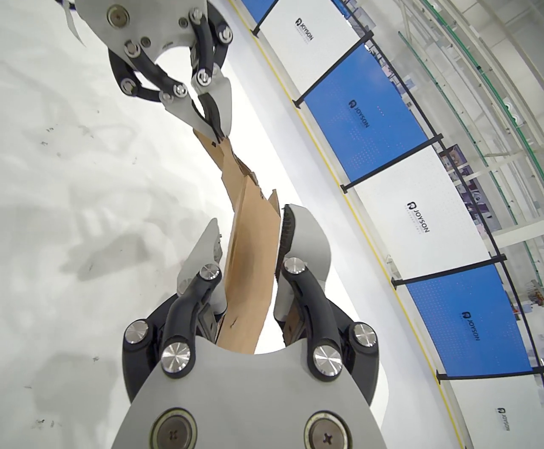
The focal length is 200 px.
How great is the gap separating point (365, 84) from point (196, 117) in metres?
2.919

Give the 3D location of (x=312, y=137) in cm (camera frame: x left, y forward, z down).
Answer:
(-69.7, 248.2, -103.7)

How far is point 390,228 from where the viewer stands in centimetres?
241.6

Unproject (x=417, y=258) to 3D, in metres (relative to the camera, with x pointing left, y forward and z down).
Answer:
(-1.912, 2.287, 0.438)

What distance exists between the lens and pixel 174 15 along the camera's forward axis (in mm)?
115

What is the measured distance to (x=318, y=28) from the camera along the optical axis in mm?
2405

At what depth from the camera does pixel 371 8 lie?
310.0 cm

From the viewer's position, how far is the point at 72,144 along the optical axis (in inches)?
9.06

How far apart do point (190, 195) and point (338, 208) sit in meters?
2.142

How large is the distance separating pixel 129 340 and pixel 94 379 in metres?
0.164

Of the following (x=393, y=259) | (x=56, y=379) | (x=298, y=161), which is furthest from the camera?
(x=393, y=259)

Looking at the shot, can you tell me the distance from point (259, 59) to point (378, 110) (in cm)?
160.2

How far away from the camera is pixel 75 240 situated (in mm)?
199

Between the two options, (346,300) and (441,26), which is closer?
(346,300)

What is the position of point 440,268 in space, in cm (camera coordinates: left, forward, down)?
(-210.1, 214.4, 52.6)

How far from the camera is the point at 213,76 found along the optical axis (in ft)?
0.469

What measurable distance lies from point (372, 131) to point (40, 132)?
2.839 metres

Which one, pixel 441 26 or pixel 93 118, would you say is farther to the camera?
pixel 441 26

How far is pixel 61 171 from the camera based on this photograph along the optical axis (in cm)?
21.3

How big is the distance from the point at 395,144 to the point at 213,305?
281.8cm

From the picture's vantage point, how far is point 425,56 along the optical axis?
292.1 centimetres

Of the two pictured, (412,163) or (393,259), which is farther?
(393,259)

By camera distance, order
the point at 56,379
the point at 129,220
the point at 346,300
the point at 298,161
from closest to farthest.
1. the point at 56,379
2. the point at 129,220
3. the point at 346,300
4. the point at 298,161
